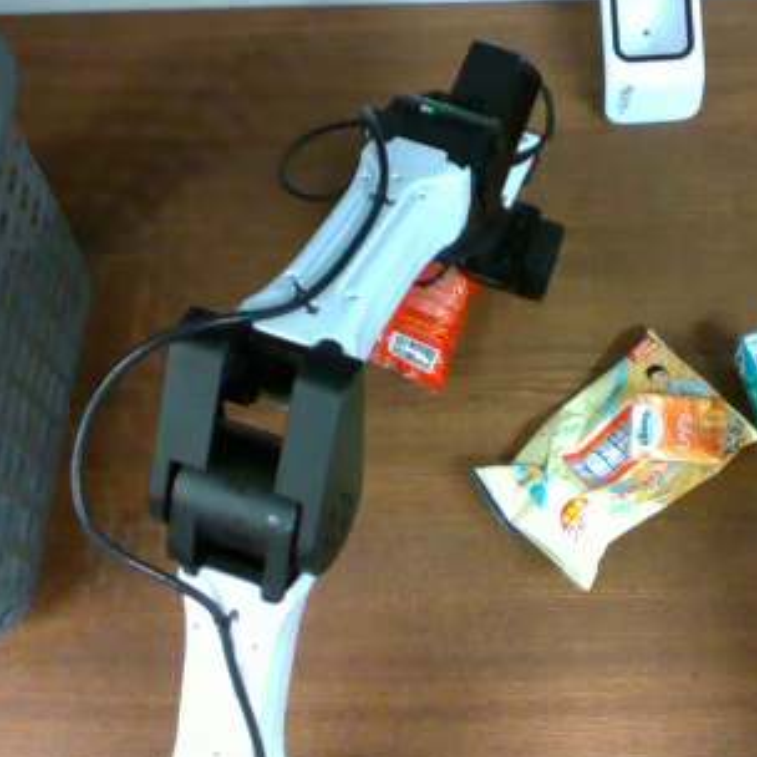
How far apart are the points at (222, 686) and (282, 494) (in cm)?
13.8
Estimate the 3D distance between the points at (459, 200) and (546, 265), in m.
0.219
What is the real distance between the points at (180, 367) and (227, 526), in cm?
8.3
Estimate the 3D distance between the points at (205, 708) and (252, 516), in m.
0.140
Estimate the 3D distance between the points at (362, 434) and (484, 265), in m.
0.309
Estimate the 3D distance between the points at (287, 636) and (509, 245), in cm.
35.1
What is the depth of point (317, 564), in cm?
56.7
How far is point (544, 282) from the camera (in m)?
0.880
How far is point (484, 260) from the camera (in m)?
0.863
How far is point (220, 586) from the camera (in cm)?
58.4
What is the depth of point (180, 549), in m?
0.575
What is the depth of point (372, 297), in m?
0.589
